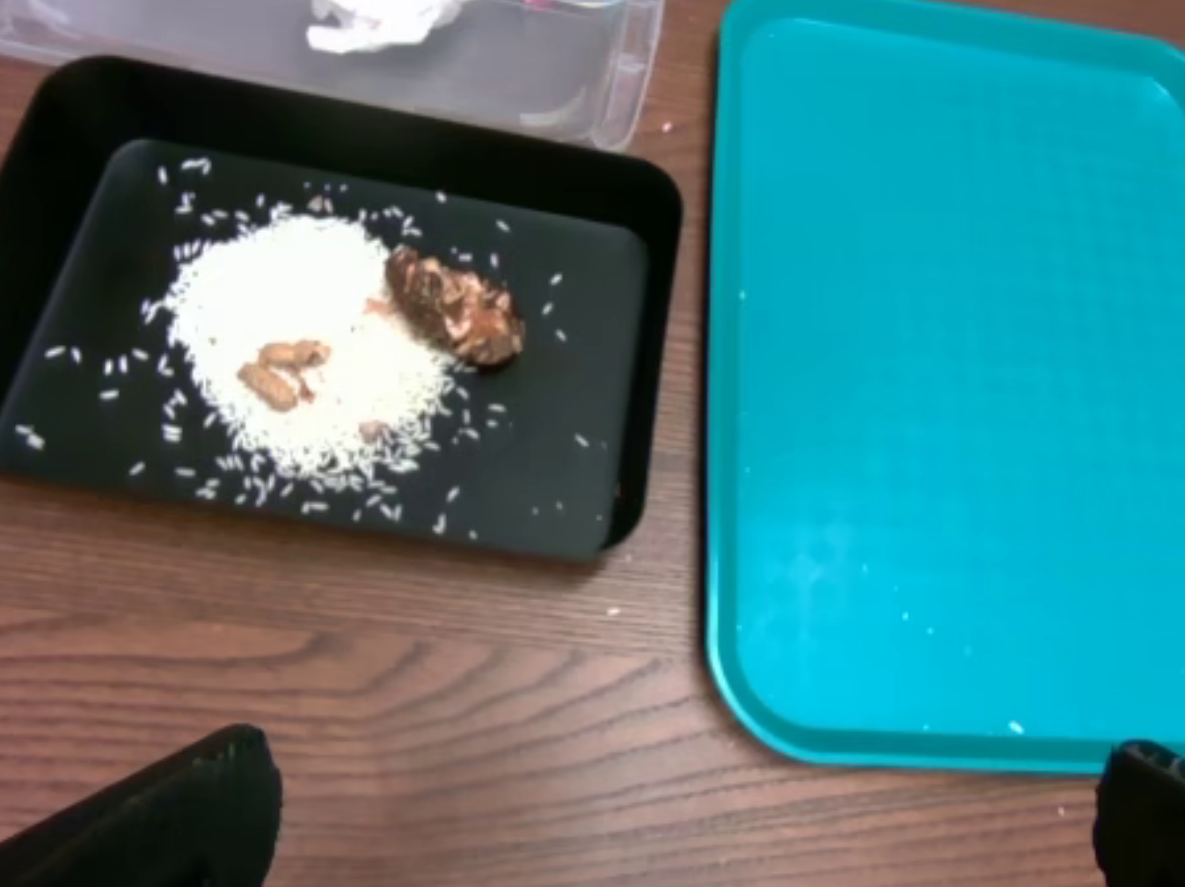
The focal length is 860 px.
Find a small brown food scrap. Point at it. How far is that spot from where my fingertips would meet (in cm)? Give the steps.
Where the fingertips would meet: at (683, 773), depth ≈ 9.5 cm
Small brown food scrap: at (457, 307), depth ≈ 36.3 cm
Ahead = object depth - fingertip depth = 36.3 - 9.5 = 26.8 cm
Right of the fingertips ≈ -9.8 cm
Down from the fingertips ≈ -10.3 cm
Total distance = √(ahead² + right² + down²) = √(26.8² + (-9.8)² + (-10.3)²) = 30.3 cm
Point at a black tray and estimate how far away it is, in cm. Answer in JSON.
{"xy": [51, 281], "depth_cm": 35.6}
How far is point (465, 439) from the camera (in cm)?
36.5
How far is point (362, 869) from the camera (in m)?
0.31
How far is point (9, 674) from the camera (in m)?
0.31
